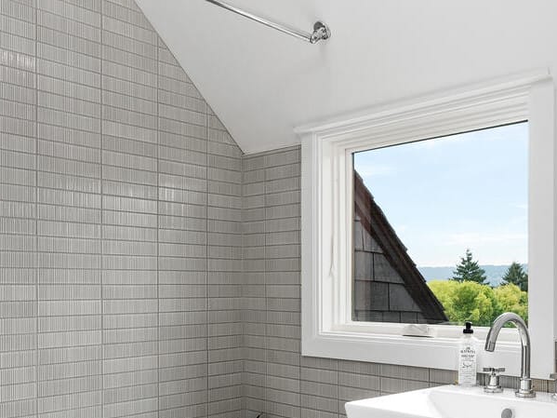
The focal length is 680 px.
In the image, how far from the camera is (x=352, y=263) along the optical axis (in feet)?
8.65

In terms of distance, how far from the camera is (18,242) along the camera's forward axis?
2353 mm

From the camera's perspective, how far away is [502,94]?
1998 mm

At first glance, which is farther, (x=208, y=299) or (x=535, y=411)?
(x=208, y=299)

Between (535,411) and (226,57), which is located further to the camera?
(226,57)

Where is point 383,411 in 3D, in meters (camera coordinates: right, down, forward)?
(0.26, 0.51, 1.66)

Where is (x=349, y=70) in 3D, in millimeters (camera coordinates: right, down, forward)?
(244, -457, 2324)

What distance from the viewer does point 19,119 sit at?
7.90 ft

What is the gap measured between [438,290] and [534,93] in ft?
2.57

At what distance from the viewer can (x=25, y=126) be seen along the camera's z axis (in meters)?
2.42

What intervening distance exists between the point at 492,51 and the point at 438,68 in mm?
205

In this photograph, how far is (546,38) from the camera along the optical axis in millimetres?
1783

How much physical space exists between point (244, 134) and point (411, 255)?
2.89 feet

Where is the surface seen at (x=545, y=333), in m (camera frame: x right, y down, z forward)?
(0.75, 0.35, 1.80)

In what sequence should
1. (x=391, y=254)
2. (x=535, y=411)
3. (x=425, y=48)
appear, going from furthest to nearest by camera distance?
(x=391, y=254)
(x=425, y=48)
(x=535, y=411)

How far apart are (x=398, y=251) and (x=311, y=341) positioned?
1.53ft

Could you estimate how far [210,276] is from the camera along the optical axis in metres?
2.81

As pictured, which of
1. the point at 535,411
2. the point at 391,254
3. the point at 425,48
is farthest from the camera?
the point at 391,254

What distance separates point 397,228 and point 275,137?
0.62 metres

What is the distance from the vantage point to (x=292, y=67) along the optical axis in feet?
8.10

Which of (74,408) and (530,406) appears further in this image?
(74,408)

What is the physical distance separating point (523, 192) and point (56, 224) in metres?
1.53

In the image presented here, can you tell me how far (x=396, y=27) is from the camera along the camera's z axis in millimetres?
2077
